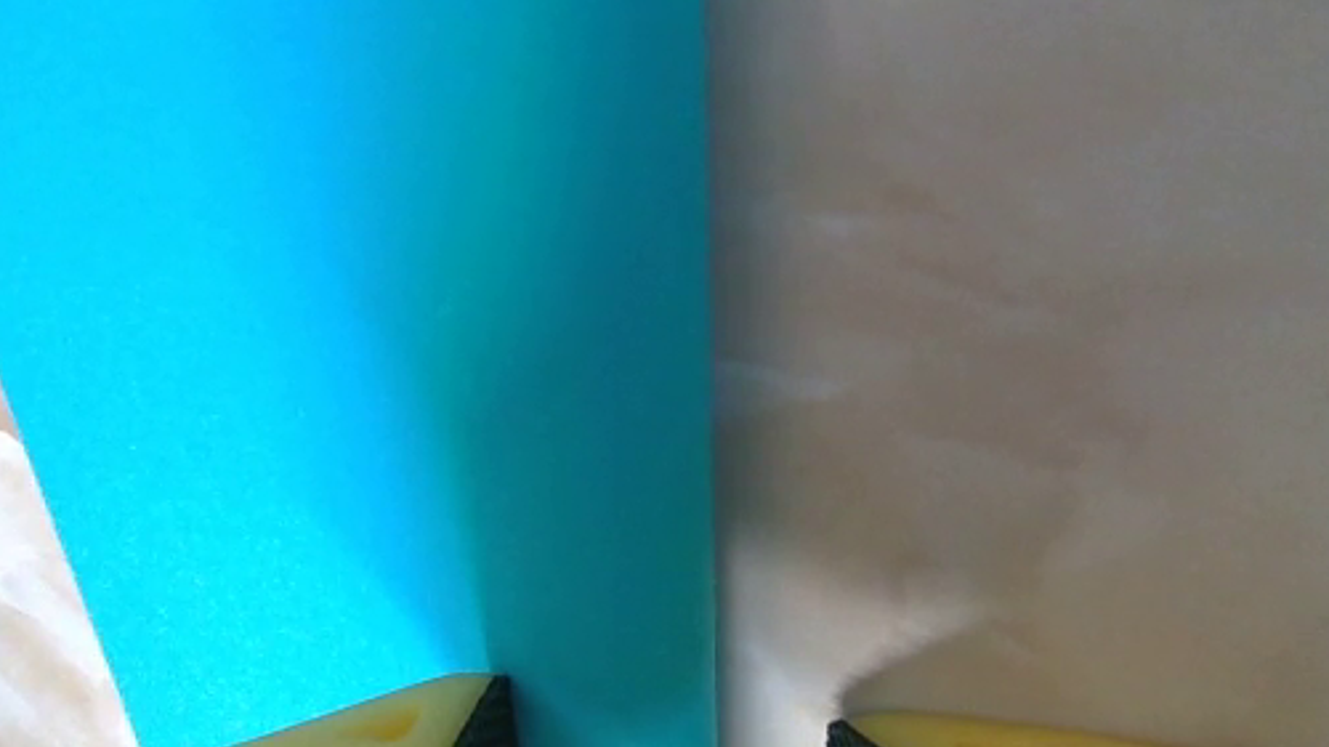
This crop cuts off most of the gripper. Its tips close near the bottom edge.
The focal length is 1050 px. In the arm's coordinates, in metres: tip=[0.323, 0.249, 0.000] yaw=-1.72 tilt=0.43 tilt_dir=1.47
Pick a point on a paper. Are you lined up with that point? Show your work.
Paper: pixel (328, 208)
Going straight down, the gripper lands at: (706, 722)
Error right in the picture ≈ -0.029 m
Error up in the picture ≈ 0.046 m
Picture right, in the arm's axes = (cos(yaw), sin(yaw)) = (cos(-1.72), sin(-1.72)) = (-0.149, -0.989)
Picture up, in the arm's axes = (-sin(yaw), cos(yaw)) = (0.989, -0.149)
Move = error right × picture right + error up × picture up = -0.029 × (-0.149, -0.989) + 0.046 × (0.989, -0.149) = (0.050, 0.022) m
New position = tip + move = (0.323, 0.249) + (0.050, 0.022) = (0.373, 0.271) m
Distance to move = √(0.050² + 0.022²) = 0.055 m
Lined up (within 0.02 m)? 0.055 ≥ 0.02, so no
